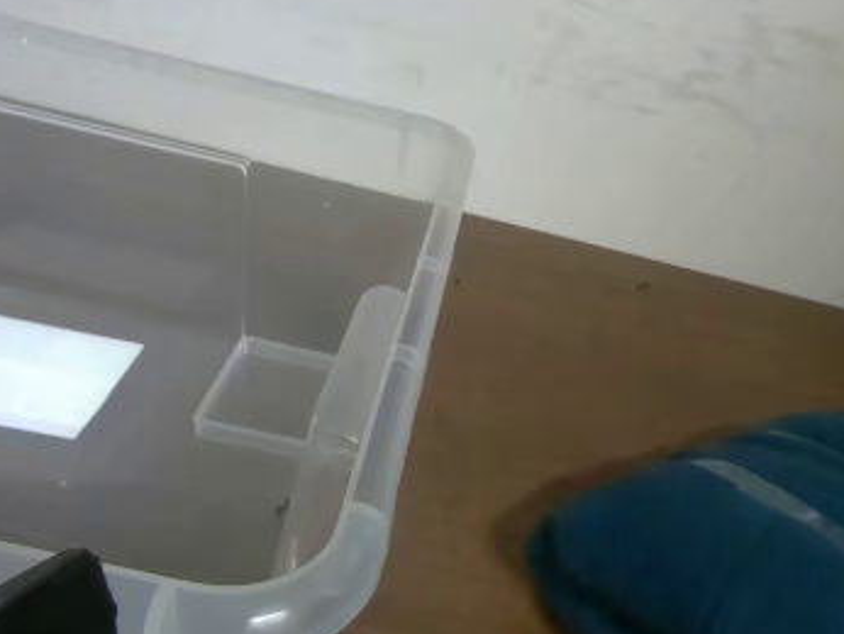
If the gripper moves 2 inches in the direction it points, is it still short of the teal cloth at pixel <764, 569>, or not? Yes
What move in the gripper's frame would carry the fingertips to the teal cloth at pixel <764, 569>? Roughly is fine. Go 4 inches to the right, 5 inches down and 5 inches forward.
